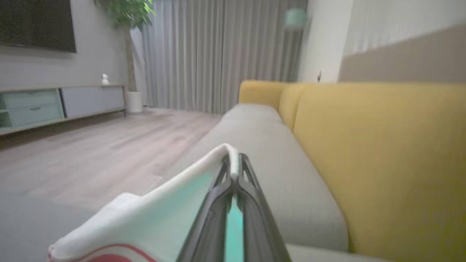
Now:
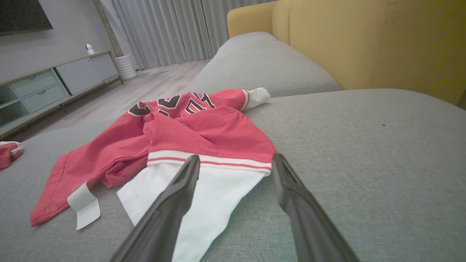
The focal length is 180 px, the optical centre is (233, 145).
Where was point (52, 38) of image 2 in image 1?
[72, 60]
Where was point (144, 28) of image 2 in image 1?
[164, 73]
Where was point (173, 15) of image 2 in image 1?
[194, 70]
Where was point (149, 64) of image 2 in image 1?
[158, 103]
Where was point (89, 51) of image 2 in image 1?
[103, 81]
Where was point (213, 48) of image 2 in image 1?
[222, 105]
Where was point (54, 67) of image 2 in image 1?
[60, 87]
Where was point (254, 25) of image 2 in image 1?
[263, 98]
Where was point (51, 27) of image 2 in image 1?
[74, 51]
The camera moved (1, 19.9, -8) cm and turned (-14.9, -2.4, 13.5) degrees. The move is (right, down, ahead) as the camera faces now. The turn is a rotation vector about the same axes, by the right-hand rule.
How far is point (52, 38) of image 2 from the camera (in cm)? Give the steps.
In image 1: (72, 60)
Lens distortion: too large to triangulate
Depth by eye ≈ 204.8 cm
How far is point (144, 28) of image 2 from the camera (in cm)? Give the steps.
In image 1: (164, 73)
Lens distortion: small
Without the rotation = (164, 73) rotated by (14.9, 2.4, -13.5) degrees = (141, 34)
Shift in y = 34 - 28 = 6 px, too small to triangulate
Depth by eye ≈ 324.3 cm
